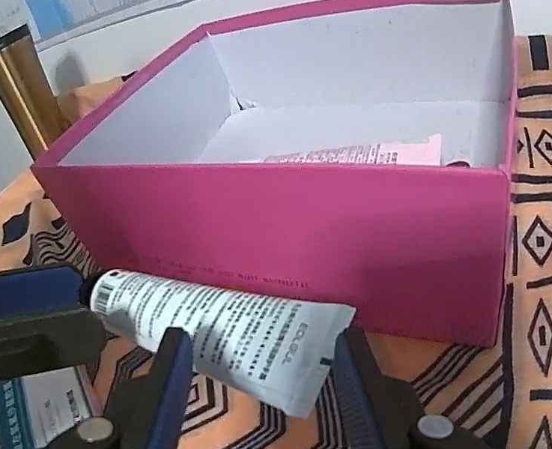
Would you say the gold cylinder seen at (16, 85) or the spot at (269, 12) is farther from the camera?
gold cylinder seen at (16, 85)
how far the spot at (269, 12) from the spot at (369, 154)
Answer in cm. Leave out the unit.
19.3
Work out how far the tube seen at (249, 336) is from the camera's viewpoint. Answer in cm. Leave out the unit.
12.9
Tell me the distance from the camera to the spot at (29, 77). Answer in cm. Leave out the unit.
51.8
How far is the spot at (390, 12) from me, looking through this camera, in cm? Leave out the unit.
34.0
